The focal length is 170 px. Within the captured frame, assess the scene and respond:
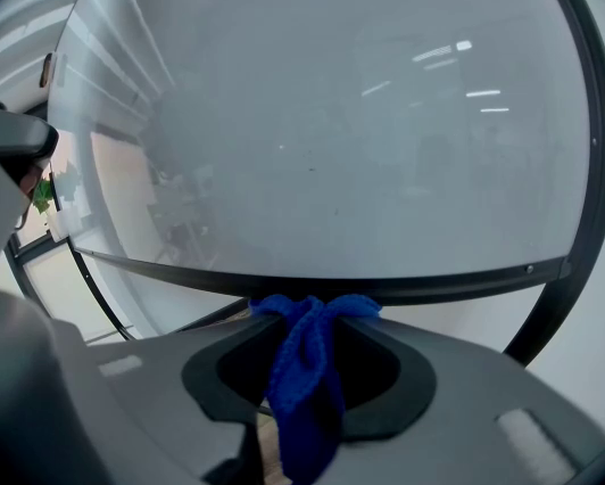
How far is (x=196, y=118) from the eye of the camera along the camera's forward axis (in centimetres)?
6.9

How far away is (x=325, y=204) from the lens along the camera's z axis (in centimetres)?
7.4

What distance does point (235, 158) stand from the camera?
0.07m

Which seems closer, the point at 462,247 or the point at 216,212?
the point at 462,247

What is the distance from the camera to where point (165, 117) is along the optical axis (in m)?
0.07

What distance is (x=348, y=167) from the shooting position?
2.53 inches

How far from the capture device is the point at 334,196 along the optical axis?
0.233 ft

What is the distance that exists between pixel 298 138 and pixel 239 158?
0.03 m

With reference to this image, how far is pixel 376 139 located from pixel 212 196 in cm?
8.6

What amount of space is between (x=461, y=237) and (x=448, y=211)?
0.02 metres

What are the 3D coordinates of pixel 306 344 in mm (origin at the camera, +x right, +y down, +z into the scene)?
(2, 58, 92)

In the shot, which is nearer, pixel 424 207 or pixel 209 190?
pixel 424 207

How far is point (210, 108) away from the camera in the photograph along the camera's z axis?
0.213 feet

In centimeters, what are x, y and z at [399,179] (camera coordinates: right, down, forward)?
(3.9, -2.5, 6.1)

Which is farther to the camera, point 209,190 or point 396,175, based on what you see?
point 209,190

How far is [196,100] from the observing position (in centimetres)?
6.4

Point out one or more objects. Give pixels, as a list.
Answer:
- blue cloth (307,389)

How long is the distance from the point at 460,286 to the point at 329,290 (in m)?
0.08
